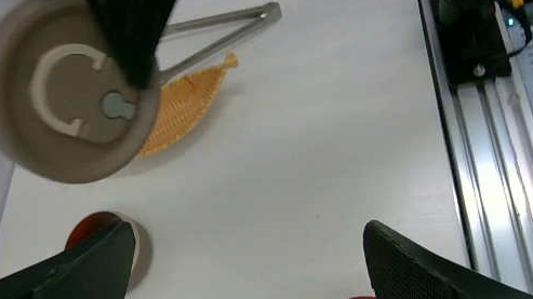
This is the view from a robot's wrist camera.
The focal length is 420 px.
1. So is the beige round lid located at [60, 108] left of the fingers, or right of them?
Left, I think.
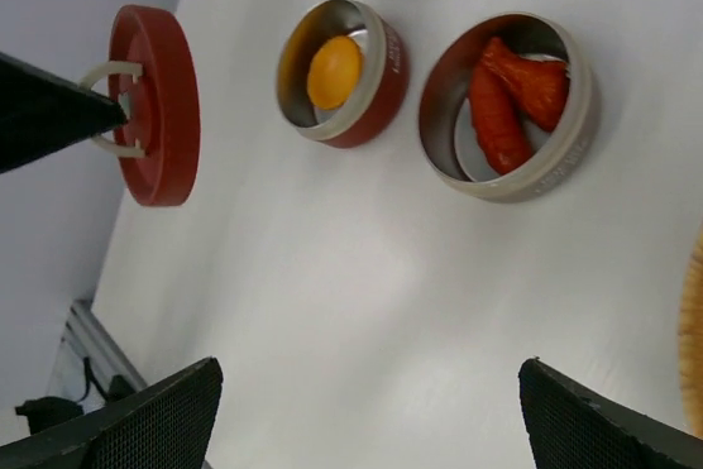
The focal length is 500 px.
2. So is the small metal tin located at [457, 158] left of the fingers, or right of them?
Right, I think.
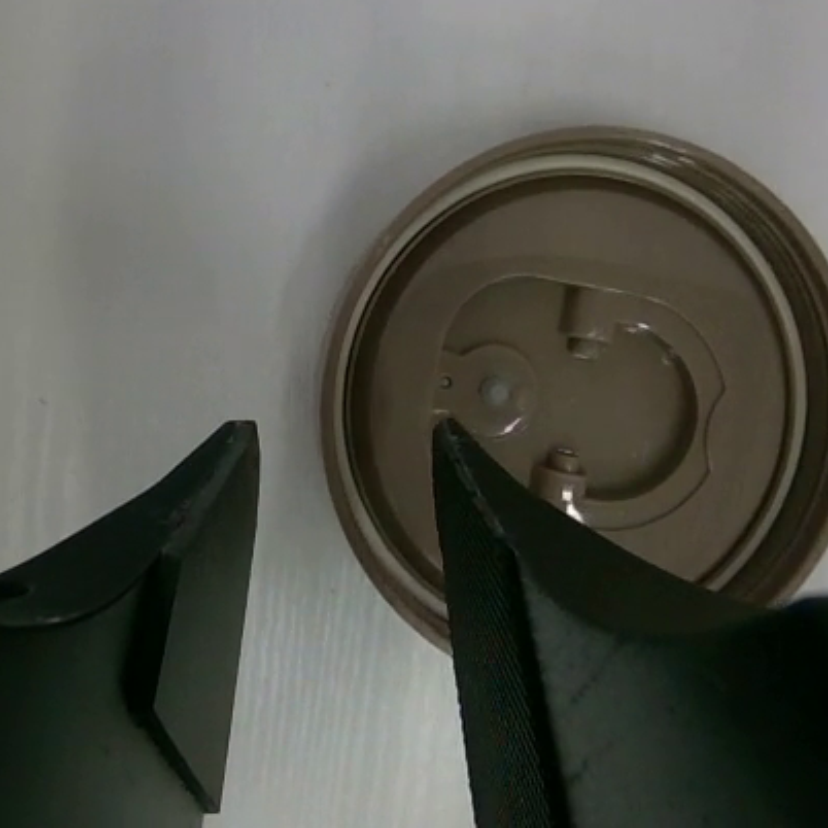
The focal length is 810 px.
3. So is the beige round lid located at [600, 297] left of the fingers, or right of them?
Right, I think.
